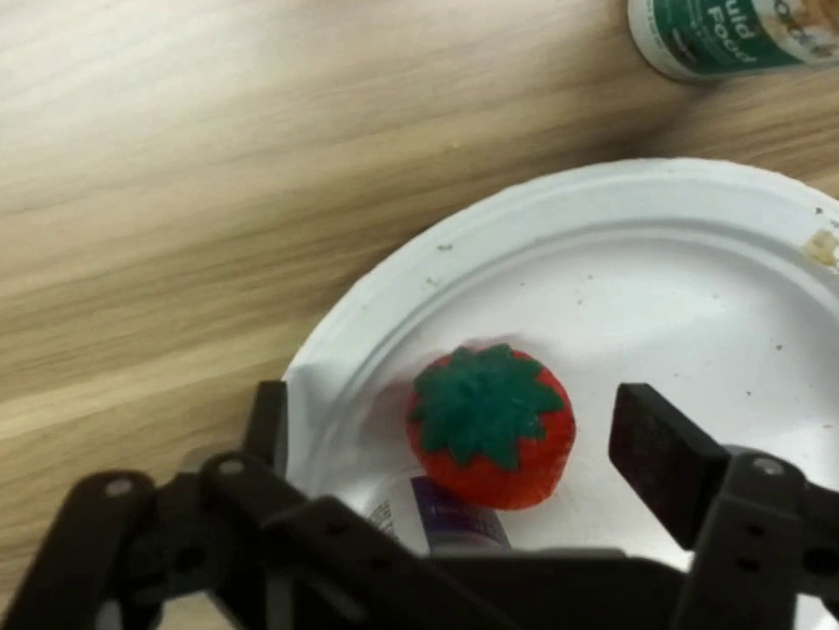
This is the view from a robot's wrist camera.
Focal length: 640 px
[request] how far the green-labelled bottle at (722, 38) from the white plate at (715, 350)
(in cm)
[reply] 10 cm
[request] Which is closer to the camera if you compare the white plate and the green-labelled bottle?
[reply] the green-labelled bottle
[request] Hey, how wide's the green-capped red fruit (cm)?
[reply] 4 cm
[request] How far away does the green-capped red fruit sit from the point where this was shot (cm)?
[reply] 16 cm
